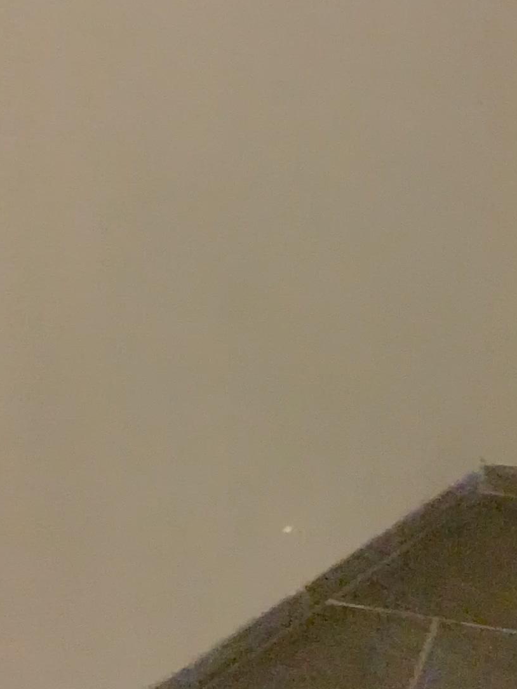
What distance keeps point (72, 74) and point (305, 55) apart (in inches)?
20.4

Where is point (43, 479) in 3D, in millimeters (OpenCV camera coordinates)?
(-330, 207, 1596)

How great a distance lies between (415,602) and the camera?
83.5 inches

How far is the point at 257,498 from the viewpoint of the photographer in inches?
78.4

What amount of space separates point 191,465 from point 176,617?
286 mm

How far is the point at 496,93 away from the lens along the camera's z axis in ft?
7.28

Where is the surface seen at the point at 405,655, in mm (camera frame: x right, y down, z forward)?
(282, 595, 1962)

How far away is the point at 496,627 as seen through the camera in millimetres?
2019

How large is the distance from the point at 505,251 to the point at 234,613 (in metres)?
1.03

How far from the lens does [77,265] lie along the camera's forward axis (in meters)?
1.56

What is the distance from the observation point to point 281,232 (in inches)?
73.9

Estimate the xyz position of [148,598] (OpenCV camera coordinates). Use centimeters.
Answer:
(-19, 44, 182)

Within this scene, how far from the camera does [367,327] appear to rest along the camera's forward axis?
7.01 ft

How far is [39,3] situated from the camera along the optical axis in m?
1.41

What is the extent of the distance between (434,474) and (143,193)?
1.18 meters

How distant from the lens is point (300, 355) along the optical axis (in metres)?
1.99
